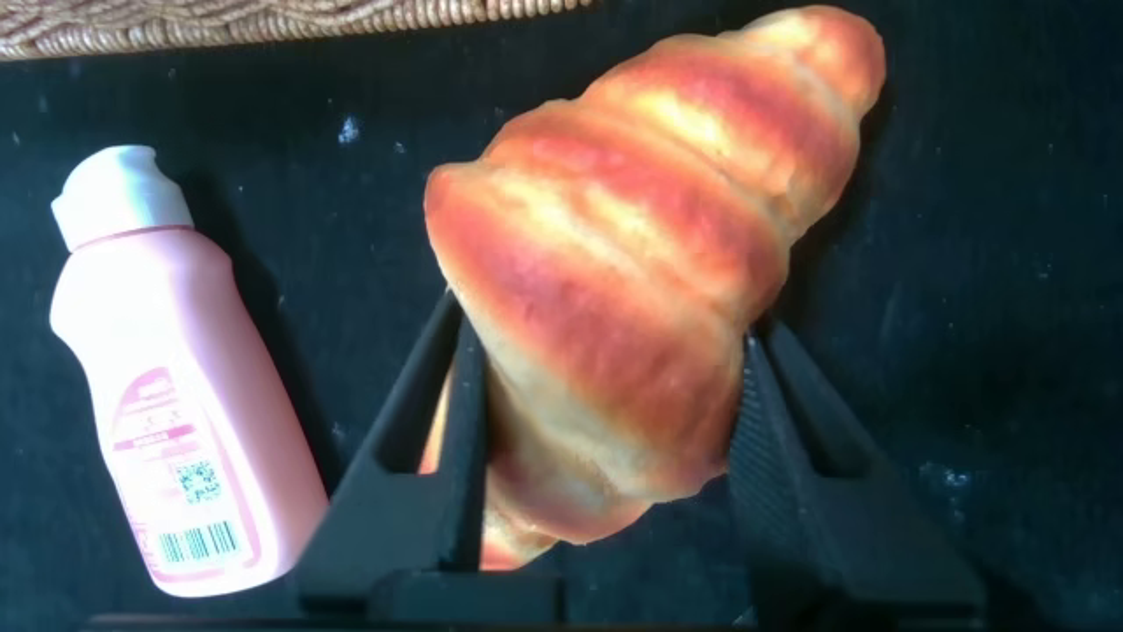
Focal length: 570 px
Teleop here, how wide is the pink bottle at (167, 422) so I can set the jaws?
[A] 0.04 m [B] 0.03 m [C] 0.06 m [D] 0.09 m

A

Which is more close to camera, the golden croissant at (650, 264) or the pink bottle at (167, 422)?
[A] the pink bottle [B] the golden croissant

B

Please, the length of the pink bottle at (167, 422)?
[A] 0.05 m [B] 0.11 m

B

